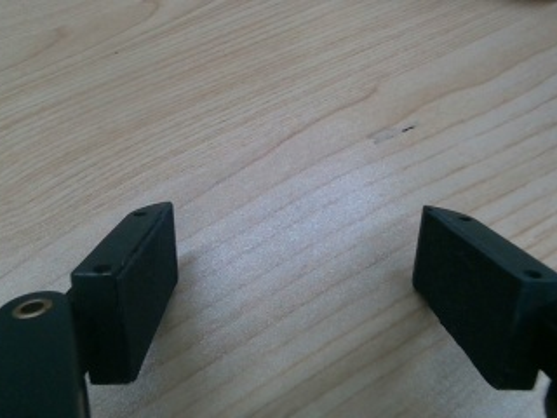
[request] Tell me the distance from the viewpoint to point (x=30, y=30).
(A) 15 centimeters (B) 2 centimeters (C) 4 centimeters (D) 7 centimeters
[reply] (A) 15 centimeters
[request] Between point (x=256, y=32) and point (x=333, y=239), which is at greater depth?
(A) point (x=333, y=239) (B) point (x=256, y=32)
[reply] (B) point (x=256, y=32)
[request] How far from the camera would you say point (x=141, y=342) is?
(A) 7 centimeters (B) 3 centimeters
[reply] (A) 7 centimeters
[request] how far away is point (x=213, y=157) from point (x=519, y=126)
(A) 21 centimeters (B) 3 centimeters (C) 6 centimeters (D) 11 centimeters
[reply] (D) 11 centimeters
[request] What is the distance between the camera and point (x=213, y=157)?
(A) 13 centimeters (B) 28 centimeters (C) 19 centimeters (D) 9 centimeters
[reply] (A) 13 centimeters
